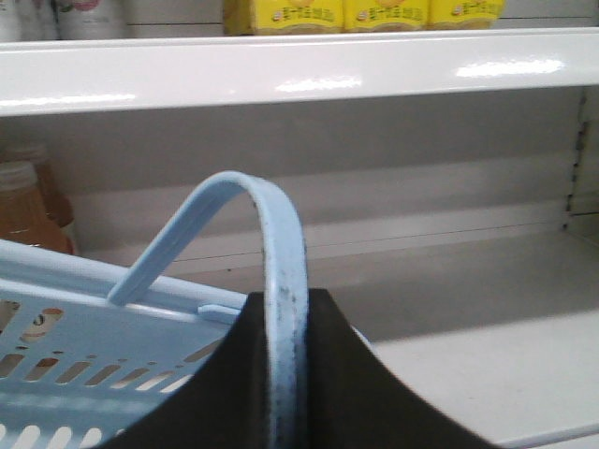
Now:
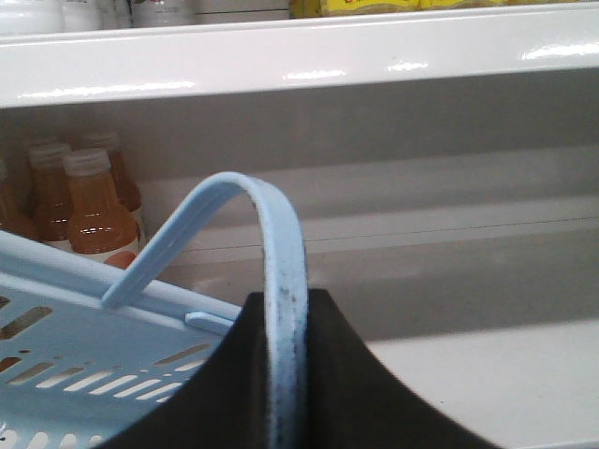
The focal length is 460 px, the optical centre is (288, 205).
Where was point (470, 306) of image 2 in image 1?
[406, 313]
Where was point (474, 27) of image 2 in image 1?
[403, 49]
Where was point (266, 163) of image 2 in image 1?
[206, 175]
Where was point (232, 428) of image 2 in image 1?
on the gripper
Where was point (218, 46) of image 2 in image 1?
[153, 60]
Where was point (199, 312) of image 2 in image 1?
moved
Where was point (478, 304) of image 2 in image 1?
[414, 311]
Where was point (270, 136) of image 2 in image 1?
[210, 148]
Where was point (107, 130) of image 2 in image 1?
[34, 142]
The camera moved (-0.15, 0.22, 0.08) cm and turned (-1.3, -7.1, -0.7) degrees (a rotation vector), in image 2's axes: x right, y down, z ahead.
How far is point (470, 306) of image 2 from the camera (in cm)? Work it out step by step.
In image 1: (406, 313)
Lens distortion: small
Without the rotation = (406, 313) rotated by (1.3, 7.1, 0.7) degrees = (467, 308)
Disparity in x = 467 - 470 = -3 px, too small to triangulate
Depth by eye ≈ 50.7 cm
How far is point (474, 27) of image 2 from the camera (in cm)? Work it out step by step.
In image 1: (403, 49)
Lens distortion: small
Without the rotation = (403, 49) rotated by (1.3, 7.1, 0.7) degrees = (469, 32)
Disparity in x = 469 - 474 = -5 px, too small to triangulate
Depth by eye ≈ 22.6 cm
